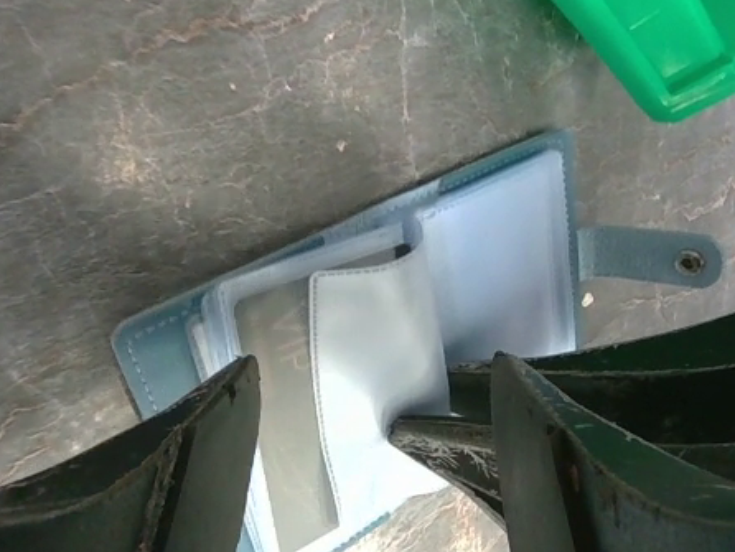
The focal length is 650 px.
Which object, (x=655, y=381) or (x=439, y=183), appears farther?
(x=439, y=183)

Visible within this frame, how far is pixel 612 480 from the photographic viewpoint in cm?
7.7

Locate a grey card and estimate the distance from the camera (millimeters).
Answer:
(289, 429), 176 millimeters

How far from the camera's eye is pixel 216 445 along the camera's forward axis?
110 millimetres

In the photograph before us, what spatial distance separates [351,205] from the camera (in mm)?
181

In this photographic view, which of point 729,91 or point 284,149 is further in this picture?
point 729,91

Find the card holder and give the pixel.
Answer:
(505,264)

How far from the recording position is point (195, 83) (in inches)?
5.81

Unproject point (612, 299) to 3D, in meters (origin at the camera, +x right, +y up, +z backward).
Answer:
(0.103, -0.010, -0.270)

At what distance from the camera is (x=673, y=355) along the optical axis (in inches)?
6.72

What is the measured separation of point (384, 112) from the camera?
180mm

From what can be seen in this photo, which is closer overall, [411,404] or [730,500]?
[730,500]

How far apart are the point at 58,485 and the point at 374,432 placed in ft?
0.404

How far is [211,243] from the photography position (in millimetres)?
159

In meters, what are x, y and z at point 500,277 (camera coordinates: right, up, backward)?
(0.044, -0.001, -0.214)

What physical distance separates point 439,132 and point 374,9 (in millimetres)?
40

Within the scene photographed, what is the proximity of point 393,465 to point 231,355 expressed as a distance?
70 mm

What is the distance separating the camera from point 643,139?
0.838ft

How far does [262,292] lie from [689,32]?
0.141 meters
